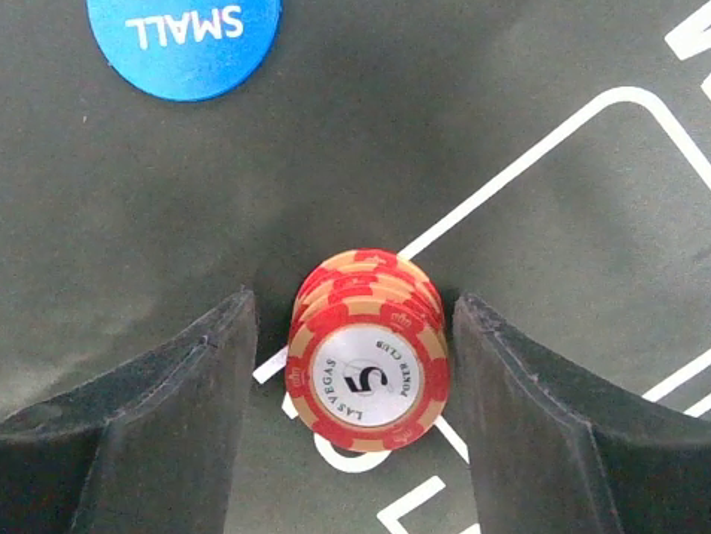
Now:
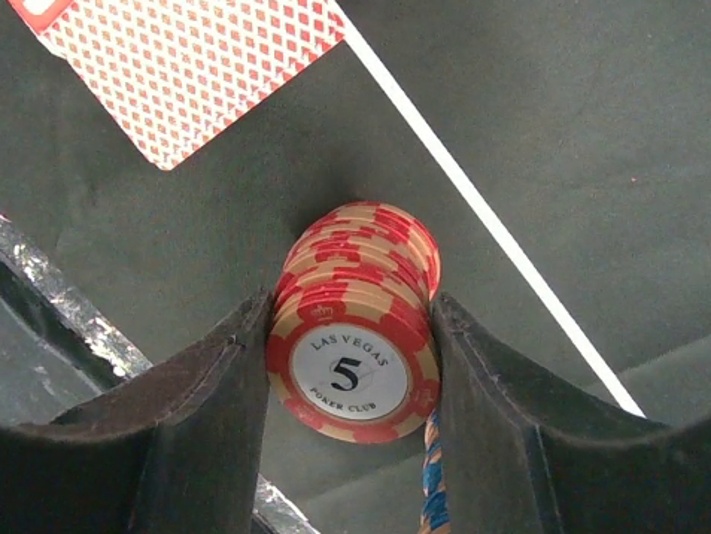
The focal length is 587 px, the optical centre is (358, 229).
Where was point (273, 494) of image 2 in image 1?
out of view
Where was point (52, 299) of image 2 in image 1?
out of view
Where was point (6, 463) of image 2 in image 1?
on the gripper
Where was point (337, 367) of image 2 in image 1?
moved
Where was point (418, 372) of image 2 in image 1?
moved
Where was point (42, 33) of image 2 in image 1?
out of view
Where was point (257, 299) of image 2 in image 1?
on the gripper
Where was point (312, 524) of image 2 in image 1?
out of view
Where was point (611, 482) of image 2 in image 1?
on the gripper
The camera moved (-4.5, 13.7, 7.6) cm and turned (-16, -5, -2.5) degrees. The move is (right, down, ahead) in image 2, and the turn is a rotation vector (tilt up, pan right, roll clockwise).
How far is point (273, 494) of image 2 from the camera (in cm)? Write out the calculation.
In image 1: out of view, so can't triangulate
Depth by eye ≈ 23.8 cm
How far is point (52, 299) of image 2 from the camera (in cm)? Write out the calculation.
In image 1: out of view, so can't triangulate
Depth by eye ≈ 22.3 cm
